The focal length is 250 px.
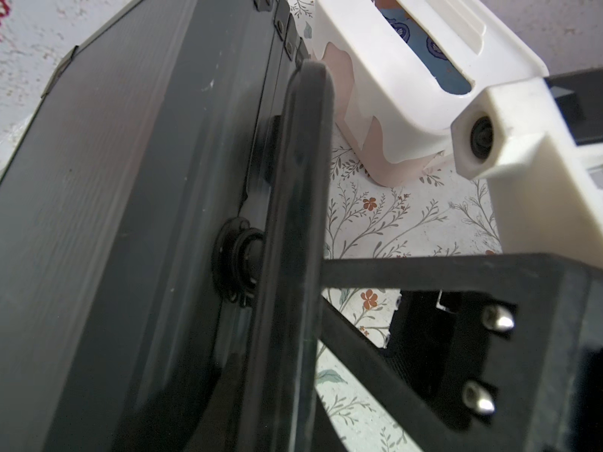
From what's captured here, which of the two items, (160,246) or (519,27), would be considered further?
(519,27)

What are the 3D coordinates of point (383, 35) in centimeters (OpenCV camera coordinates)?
(6.5, -14.6, 21.5)

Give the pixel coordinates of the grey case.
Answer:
[101, 235]

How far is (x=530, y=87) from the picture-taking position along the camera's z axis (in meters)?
0.095

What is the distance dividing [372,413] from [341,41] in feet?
0.949

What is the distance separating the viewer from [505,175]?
10.4cm

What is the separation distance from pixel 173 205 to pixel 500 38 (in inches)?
10.94

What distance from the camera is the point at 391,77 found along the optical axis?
0.204 m

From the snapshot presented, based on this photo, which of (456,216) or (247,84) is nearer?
(247,84)

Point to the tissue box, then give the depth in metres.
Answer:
(374, 97), 0.215 metres

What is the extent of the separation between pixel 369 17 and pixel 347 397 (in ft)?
0.964

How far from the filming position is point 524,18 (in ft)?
1.098

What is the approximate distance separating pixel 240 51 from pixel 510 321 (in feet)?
0.420

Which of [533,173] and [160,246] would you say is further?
[533,173]

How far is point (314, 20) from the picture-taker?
248 millimetres

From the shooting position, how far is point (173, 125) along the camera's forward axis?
0.077 metres

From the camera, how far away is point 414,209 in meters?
0.264

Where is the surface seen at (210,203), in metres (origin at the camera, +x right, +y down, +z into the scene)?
(-0.031, -0.007, 0.082)

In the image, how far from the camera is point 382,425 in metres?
0.207
